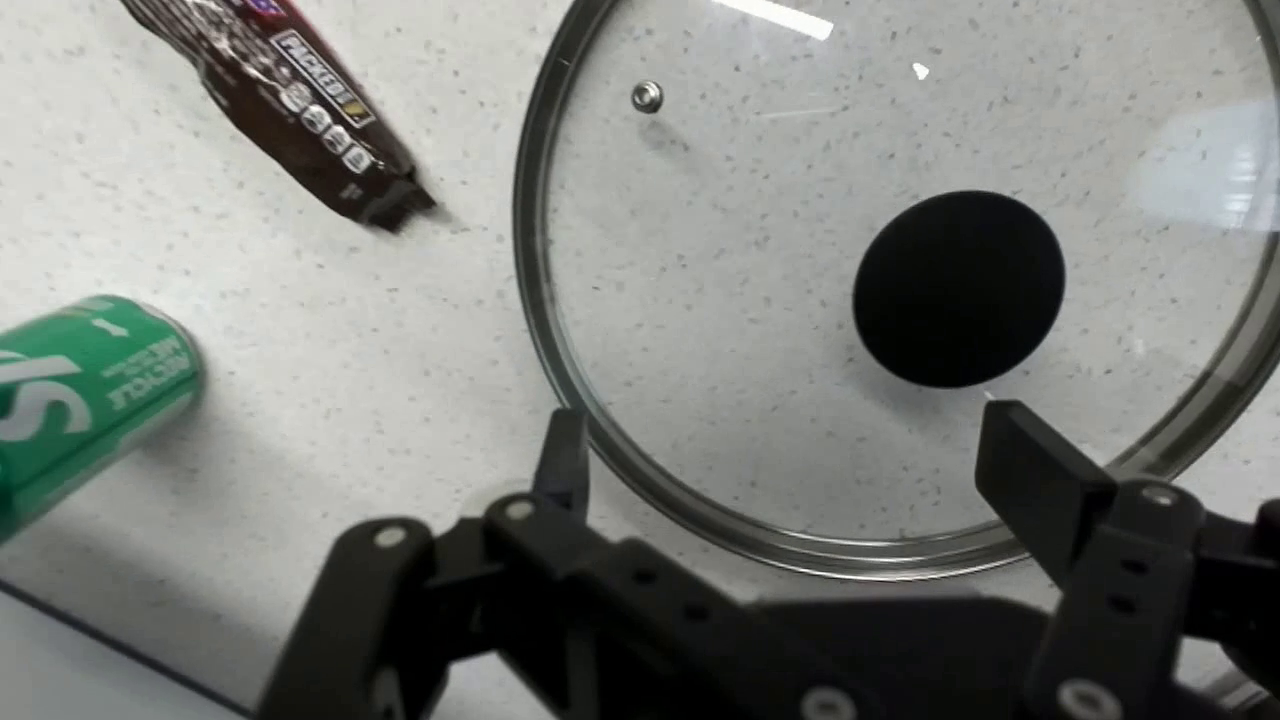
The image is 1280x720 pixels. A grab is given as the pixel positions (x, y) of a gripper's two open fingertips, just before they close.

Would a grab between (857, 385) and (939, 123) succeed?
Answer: Yes

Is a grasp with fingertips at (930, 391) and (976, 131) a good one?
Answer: Yes

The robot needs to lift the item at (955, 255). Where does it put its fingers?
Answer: [[839, 359], [1022, 166]]

